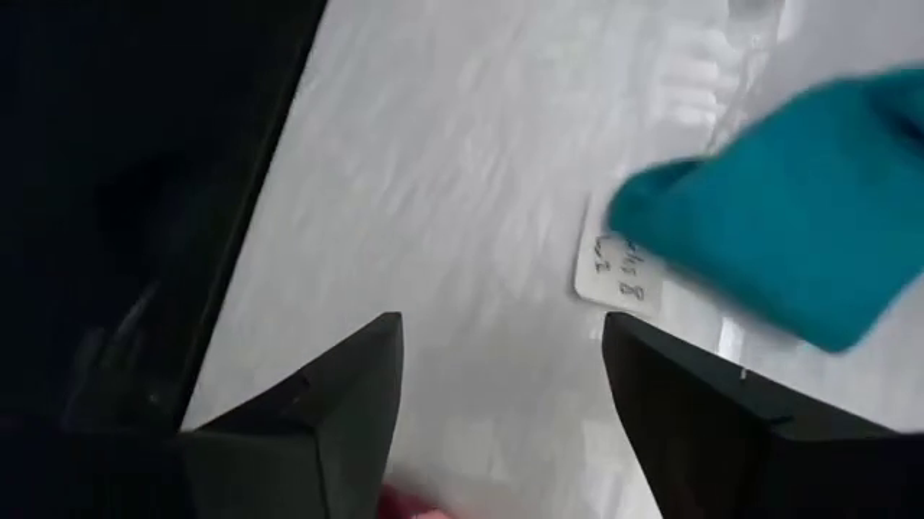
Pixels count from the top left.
Tell me how far the end effector's fingertips are from the small white label located at (621, 270).
A: 9.9 centimeters B: 6.3 centimeters
Answer: A
